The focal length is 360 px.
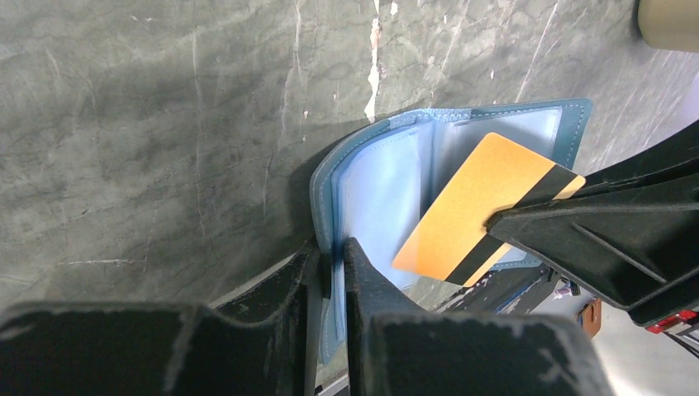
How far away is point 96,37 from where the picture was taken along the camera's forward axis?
84mm

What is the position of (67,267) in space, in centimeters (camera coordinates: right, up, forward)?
(-8.0, -1.9, 10.0)

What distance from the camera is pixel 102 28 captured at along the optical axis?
0.084m

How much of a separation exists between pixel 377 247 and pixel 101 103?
0.120 m

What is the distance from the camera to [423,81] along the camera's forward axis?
15.8 cm

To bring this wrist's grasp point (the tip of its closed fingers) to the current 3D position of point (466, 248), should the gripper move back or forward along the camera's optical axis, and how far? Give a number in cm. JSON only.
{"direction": "forward", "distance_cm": 3.3}

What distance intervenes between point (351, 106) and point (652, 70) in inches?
15.31

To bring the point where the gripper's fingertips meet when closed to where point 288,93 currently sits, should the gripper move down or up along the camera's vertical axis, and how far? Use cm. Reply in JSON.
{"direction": "up", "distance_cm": 5.3}

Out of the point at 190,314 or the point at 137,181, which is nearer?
the point at 190,314

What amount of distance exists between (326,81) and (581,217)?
5.05 inches

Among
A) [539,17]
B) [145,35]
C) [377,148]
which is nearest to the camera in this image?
[145,35]

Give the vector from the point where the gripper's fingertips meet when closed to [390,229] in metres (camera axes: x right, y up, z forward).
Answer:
(0.026, 0.004, 0.020)

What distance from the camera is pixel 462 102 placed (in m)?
0.182

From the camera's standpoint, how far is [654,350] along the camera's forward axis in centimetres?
86.6

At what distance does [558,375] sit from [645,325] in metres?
0.186

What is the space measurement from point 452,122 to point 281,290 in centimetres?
11.6

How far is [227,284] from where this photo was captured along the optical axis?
137 millimetres

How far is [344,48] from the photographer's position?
126 millimetres

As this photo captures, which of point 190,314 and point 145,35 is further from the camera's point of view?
point 145,35

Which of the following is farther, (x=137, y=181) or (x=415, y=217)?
(x=415, y=217)

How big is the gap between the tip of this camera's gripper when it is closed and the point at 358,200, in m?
0.021

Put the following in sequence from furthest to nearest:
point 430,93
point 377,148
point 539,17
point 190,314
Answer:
point 539,17 → point 430,93 → point 377,148 → point 190,314

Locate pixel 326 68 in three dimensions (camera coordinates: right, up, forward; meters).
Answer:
(-0.008, 0.046, 0.125)

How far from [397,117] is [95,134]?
10.9cm

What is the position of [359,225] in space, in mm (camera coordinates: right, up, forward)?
(5, -11, 152)

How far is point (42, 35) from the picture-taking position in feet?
0.256

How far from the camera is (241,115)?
11.3cm
